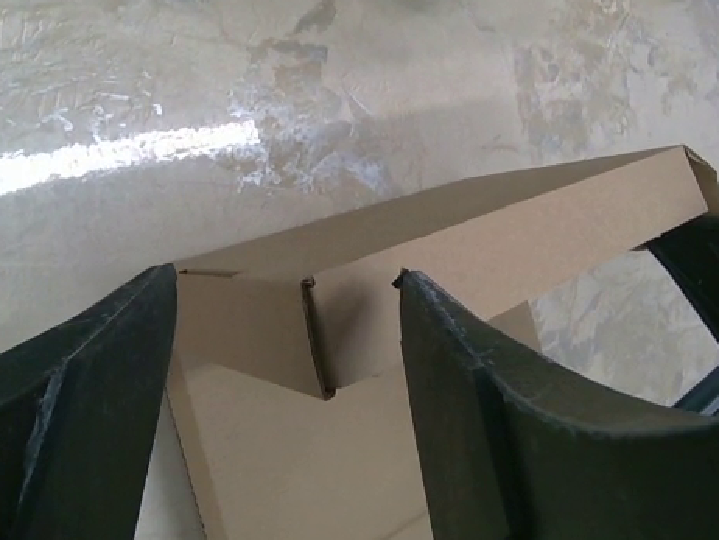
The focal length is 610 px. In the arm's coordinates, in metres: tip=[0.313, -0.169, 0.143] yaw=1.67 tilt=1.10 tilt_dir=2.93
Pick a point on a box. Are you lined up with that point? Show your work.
Box: pixel (298, 444)
Going straight down, the gripper lands at: (136, 283)
Error right in the picture ≈ 0.082 m
Error up in the picture ≈ -0.075 m
Picture right, in the arm's axes = (cos(yaw), sin(yaw)) = (cos(1.67), sin(1.67)) = (-0.099, 0.995)
Picture up, in the arm's axes = (-sin(yaw), cos(yaw)) = (-0.995, -0.099)
Move = error right × picture right + error up × picture up = 0.082 × (-0.099, 0.995) + (-0.075) × (-0.995, -0.099) = (0.067, 0.089) m
Goal = tip + move = (0.313, -0.169) + (0.067, 0.089) = (0.380, -0.080) m
Distance to move = √(0.067² + 0.089²) = 0.111 m
Lined up (within 0.02 m)? 0.111 ≥ 0.02, so no
